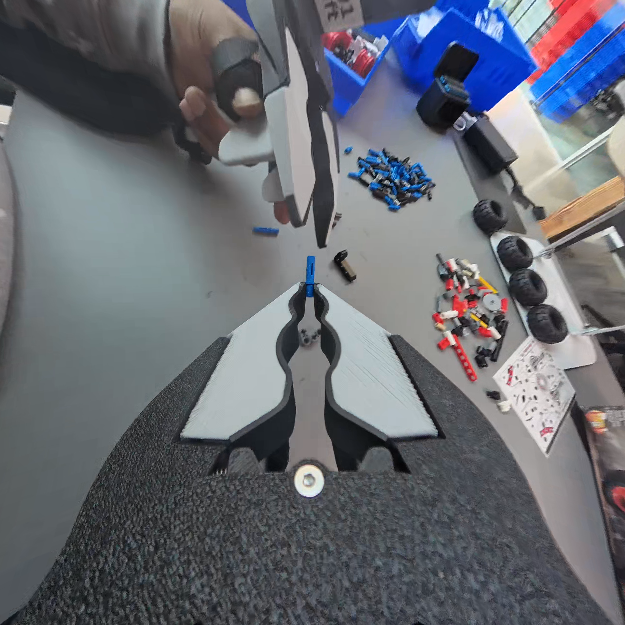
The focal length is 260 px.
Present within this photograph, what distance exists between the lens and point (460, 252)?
376mm

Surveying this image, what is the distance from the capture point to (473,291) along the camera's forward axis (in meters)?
0.35

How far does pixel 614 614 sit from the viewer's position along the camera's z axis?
26.2cm

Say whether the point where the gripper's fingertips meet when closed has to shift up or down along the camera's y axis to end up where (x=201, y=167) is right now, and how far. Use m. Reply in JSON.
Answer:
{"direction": "up", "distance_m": 0.124}

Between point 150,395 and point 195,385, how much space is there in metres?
0.12

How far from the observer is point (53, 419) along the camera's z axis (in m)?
0.15

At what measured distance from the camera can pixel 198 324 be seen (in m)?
0.20

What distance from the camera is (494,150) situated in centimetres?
49.9

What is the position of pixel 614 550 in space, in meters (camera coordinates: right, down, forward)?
(0.328, 0.258, 0.285)

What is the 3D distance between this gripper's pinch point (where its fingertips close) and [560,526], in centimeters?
37.2

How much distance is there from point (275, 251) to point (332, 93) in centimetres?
13.0

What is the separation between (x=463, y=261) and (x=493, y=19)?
0.55 m

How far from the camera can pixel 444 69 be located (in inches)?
17.39

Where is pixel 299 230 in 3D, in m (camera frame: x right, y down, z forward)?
(-0.014, -0.085, 0.272)

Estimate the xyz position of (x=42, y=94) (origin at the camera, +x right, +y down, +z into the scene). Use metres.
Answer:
(-0.215, -0.174, 0.209)

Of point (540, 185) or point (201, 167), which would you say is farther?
point (540, 185)

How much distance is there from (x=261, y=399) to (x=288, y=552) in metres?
0.04

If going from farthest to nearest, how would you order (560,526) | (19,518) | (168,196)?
(560,526)
(168,196)
(19,518)

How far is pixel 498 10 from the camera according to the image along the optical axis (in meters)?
0.59

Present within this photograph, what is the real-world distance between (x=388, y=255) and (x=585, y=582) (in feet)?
1.27

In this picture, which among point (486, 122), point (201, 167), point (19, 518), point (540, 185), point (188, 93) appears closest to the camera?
point (19, 518)

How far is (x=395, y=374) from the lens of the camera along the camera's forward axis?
0.265 ft

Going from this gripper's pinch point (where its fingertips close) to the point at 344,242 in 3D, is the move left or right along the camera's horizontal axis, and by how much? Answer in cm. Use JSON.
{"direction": "right", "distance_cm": 3.6}

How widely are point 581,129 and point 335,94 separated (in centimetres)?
576.0

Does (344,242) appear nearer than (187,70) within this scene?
No

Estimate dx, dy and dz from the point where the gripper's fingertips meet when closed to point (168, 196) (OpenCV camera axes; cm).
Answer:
(-12.5, -8.6, 7.4)

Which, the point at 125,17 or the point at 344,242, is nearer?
the point at 125,17
